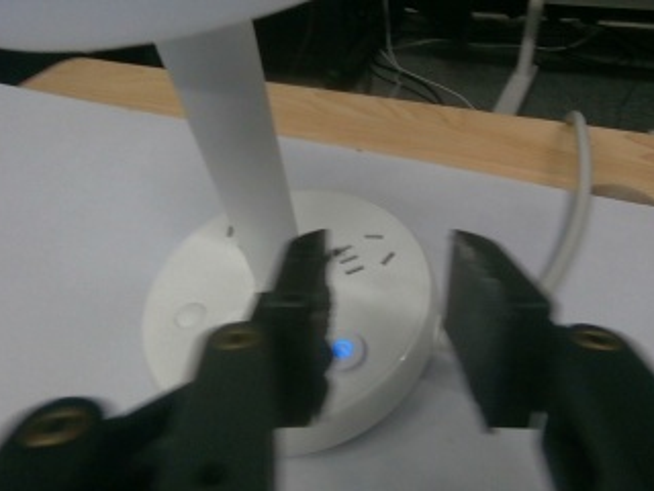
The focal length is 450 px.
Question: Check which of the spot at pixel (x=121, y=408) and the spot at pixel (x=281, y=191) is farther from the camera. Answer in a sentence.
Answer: The spot at pixel (x=121, y=408) sits farther back.

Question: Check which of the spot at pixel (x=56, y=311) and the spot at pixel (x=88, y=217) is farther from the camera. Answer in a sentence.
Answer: The spot at pixel (x=88, y=217) sits farther back.

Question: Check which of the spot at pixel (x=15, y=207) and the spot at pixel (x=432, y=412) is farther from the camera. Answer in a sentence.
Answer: The spot at pixel (x=15, y=207) sits farther back.

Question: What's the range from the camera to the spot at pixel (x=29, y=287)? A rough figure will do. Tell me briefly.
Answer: Close to 237 mm.

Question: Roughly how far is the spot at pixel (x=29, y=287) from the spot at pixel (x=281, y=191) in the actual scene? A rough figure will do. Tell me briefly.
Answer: Roughly 177 mm in a straight line.

